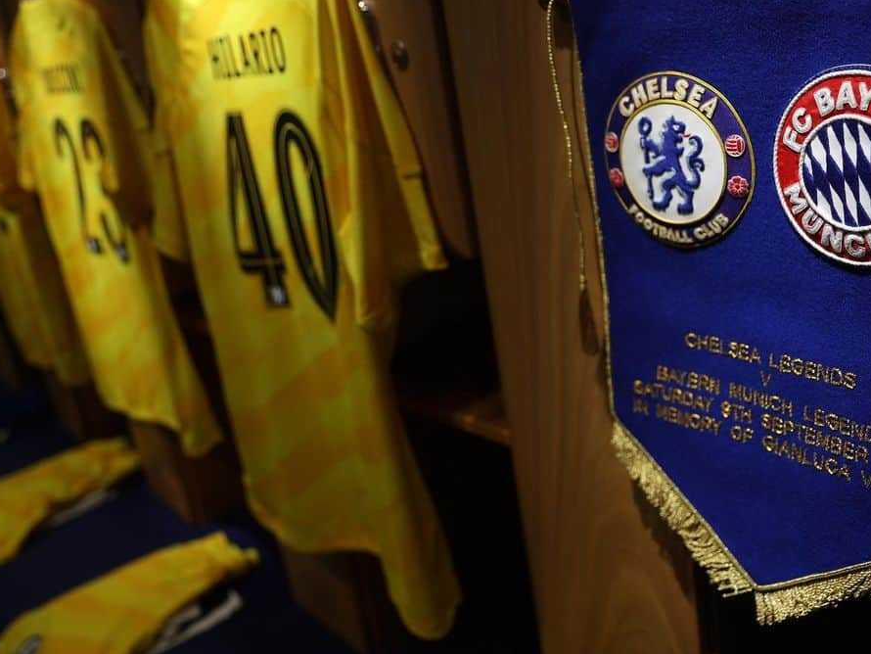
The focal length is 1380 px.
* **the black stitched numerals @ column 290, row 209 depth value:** 1374 millimeters
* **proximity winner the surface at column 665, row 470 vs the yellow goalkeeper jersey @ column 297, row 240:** the surface at column 665, row 470
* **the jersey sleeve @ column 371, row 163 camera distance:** 1277 millimeters
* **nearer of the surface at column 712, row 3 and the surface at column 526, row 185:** the surface at column 712, row 3
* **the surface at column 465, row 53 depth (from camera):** 1146 millimeters
